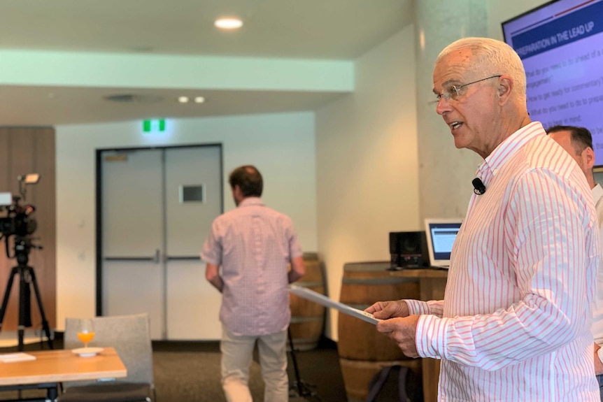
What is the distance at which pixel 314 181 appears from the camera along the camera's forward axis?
7199mm

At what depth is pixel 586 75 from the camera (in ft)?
8.59

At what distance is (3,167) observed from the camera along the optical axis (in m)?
7.64

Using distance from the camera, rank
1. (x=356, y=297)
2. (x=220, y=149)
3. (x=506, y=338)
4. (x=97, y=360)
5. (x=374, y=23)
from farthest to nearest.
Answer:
(x=220, y=149) → (x=374, y=23) → (x=356, y=297) → (x=97, y=360) → (x=506, y=338)

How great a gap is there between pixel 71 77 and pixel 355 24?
2390 millimetres

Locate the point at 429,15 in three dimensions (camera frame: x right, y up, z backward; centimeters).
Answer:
(69, 100, -363)

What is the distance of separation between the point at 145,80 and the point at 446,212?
10.4ft

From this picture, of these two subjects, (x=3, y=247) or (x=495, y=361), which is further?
(x=3, y=247)

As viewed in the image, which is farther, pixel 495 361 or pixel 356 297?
pixel 356 297

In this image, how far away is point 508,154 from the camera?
1299 millimetres

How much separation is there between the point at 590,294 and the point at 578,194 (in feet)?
0.65

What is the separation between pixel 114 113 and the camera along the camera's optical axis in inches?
275

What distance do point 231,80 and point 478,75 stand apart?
15.3 feet

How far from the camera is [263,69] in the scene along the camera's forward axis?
585 centimetres

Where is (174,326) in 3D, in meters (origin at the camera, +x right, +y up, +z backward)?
(-1.42, -1.41, -7.52)

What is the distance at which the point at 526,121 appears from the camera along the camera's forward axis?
1336mm

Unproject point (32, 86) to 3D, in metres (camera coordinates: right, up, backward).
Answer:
(-2.21, 0.94, -5.53)

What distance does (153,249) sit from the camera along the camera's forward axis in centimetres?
761

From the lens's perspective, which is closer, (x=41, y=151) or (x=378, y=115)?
(x=378, y=115)

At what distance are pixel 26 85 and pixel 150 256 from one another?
2.69 meters

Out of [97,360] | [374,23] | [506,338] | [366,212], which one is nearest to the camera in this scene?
[506,338]

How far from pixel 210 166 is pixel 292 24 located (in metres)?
2.98

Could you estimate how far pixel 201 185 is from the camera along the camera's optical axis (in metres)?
7.54
